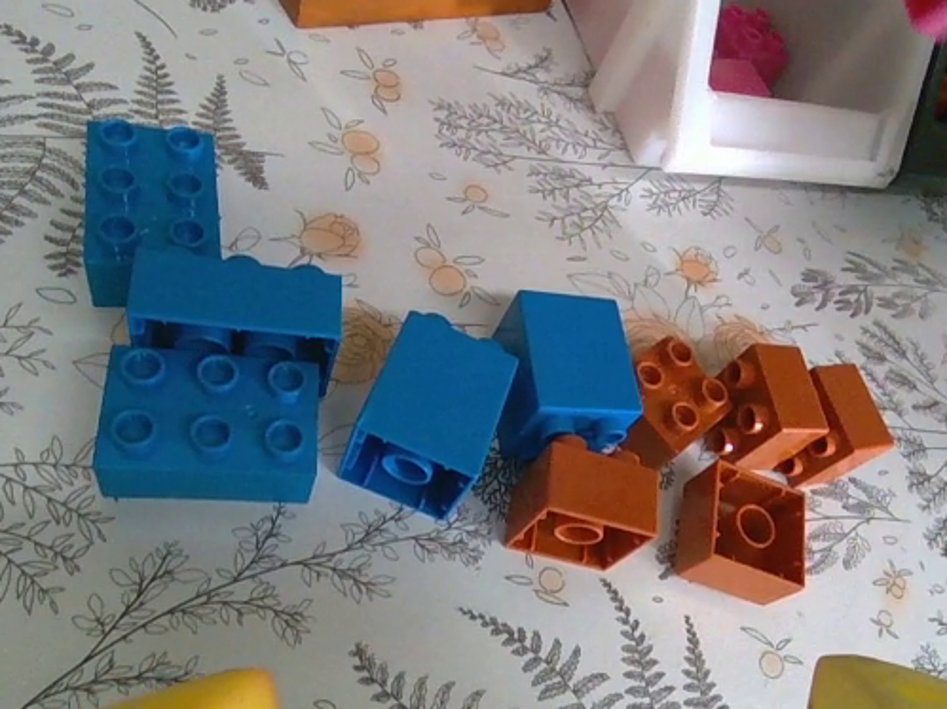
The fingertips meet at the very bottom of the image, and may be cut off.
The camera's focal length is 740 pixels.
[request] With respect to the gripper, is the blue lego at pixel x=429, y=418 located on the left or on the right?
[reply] left
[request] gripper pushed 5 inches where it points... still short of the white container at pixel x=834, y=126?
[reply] yep
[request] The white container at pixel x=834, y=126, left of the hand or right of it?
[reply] right
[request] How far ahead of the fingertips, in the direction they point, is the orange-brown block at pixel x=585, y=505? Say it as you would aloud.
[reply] three inches
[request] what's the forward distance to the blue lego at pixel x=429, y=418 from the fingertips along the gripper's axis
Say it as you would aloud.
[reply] four inches
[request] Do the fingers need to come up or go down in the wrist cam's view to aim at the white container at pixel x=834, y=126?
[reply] up
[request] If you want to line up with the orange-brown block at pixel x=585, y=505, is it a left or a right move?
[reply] right
